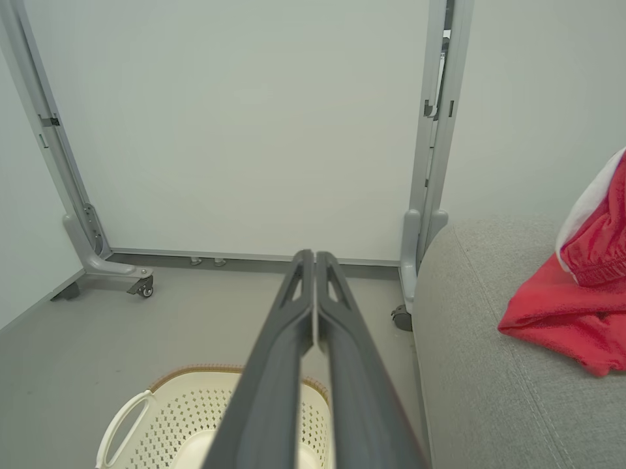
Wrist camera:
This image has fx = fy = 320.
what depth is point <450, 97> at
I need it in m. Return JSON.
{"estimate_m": 0.710}
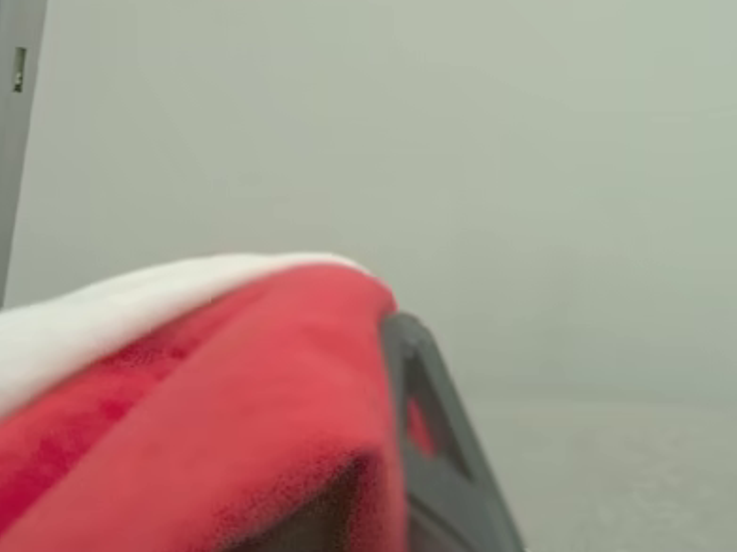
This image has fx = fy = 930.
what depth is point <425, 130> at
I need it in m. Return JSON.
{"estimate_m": 0.867}
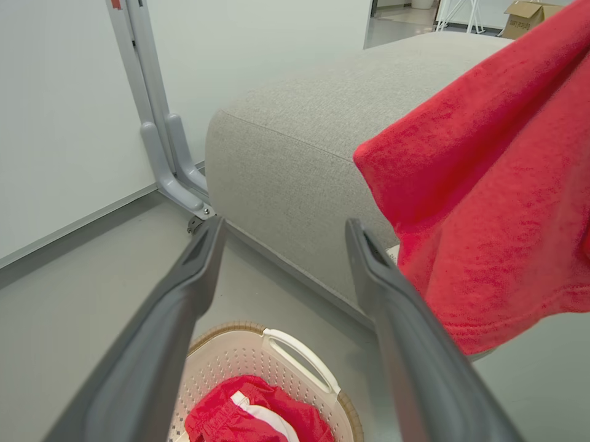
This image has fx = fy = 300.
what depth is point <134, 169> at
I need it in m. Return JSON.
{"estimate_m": 0.697}
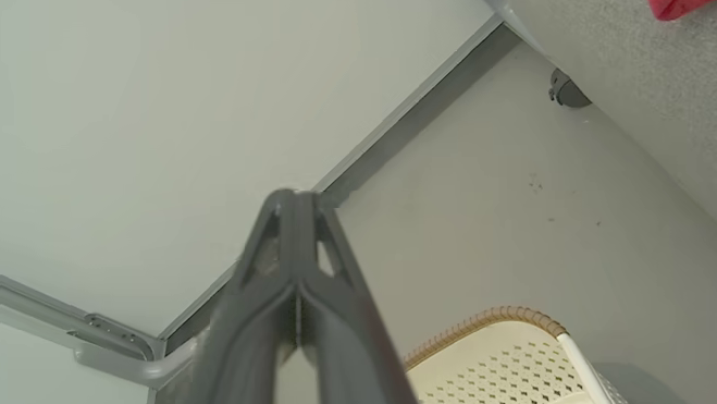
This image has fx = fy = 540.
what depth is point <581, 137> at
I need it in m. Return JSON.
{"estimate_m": 0.693}
